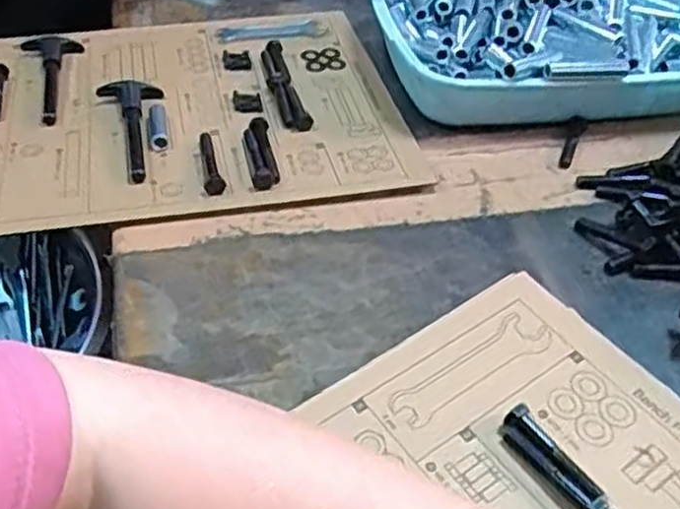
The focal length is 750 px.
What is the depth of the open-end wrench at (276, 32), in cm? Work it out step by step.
Edge pixels: (216, 35), (321, 27)
True span across the line of sight ≈ 10.9 cm
Span in pixels = √((321 − 216)² + (35 − 27)²) = 105 px
Depth = focal length × true span ÷ span in pixels = 750 × 10.9 ÷ 105 = 77.9 cm
